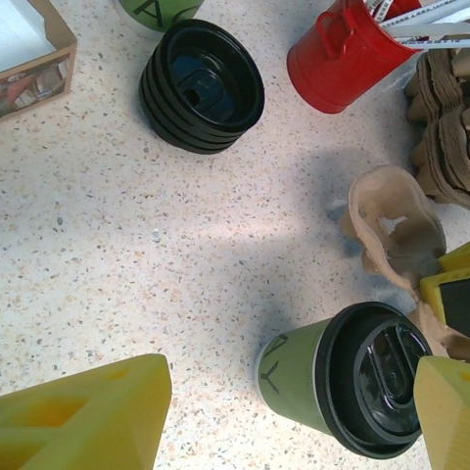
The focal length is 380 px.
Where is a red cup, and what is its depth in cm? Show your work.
Position in the image: (344, 54)
Edges: (312, 27), (371, 85)
Apparent size = √((371 − 312)² + (85 − 27)²) = 83 px
Actual size ≈ 8.2 cm
Depth = focal length × actual size ÷ apparent size = 380 × 8.2 ÷ 83 = 37.5 cm
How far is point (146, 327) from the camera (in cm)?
26.6
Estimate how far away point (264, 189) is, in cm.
35.5
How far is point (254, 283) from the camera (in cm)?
32.2
